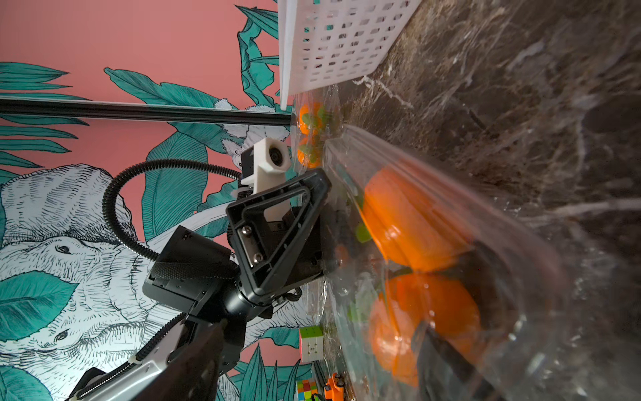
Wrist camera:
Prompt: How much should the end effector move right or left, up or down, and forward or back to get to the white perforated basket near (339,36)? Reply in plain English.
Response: Seen from the gripper's frame, the fingertips reach the white perforated basket by moving 0.015 m to the right, 0.119 m up and 0.146 m forward.

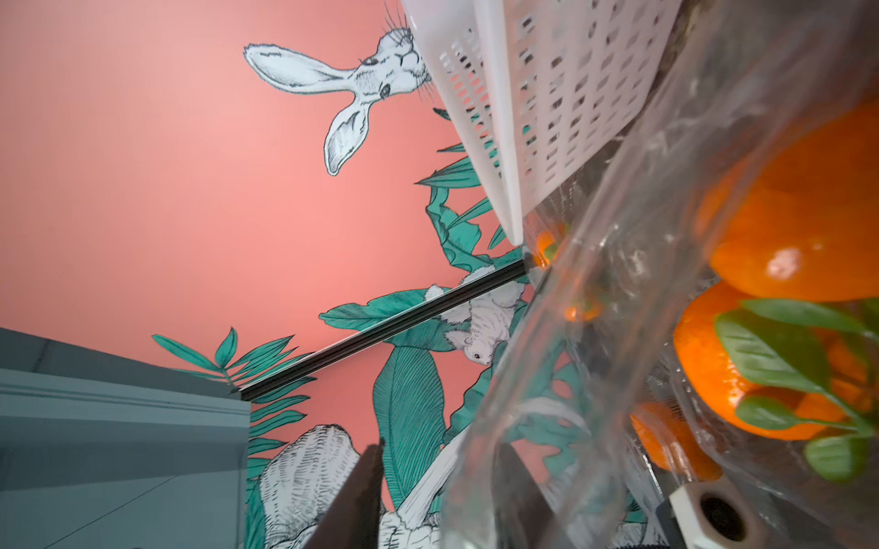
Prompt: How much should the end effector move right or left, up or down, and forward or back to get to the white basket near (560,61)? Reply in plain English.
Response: Seen from the gripper's frame, the fingertips reach the white basket by moving 0.044 m to the right, 0.105 m up and 0.071 m forward.

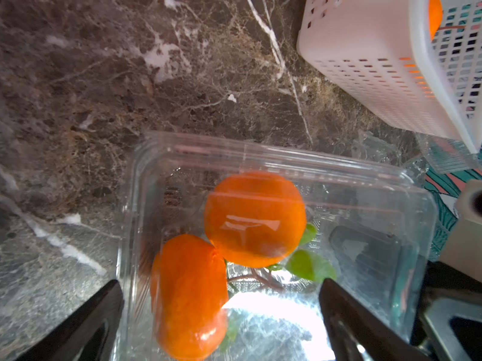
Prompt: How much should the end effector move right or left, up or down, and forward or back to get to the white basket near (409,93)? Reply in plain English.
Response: Seen from the gripper's frame, the fingertips reach the white basket by moving 0.181 m to the right, 0.066 m up and 0.141 m forward.

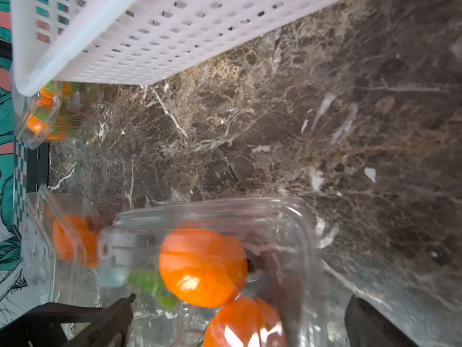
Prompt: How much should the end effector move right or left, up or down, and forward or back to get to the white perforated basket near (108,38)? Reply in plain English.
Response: Seen from the gripper's frame, the fingertips reach the white perforated basket by moving 0.075 m to the left, 0.104 m up and 0.081 m forward.

